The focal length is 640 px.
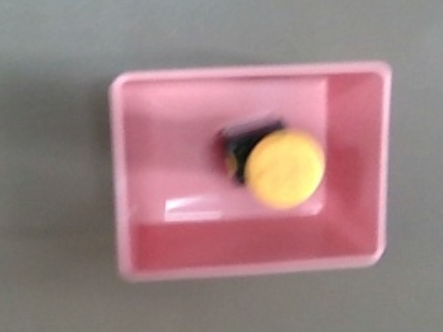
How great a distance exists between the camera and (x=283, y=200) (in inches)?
13.07

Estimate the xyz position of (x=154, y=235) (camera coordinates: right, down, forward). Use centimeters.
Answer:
(-4.1, 4.2, 38.9)

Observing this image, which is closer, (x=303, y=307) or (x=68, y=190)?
(x=68, y=190)

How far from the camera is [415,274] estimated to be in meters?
0.448

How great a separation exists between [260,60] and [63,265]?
0.583ft

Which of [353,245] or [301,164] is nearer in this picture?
[301,164]

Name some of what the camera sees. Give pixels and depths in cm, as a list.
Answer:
- pink bin [252, 253]: 37.3 cm
- yellow button [286, 168]: 32.9 cm

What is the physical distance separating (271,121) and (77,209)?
132 millimetres

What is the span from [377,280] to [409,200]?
0.057 m

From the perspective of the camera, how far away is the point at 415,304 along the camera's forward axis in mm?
453

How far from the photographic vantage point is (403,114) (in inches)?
16.67

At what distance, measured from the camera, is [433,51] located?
1.373 feet

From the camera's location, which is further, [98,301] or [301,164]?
[98,301]

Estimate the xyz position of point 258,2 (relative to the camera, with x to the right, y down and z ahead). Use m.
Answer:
(0.022, -0.099, 0.390)

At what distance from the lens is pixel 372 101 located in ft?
1.176

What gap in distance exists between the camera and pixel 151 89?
0.386m

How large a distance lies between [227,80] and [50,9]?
0.114m

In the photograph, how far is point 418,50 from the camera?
0.416m
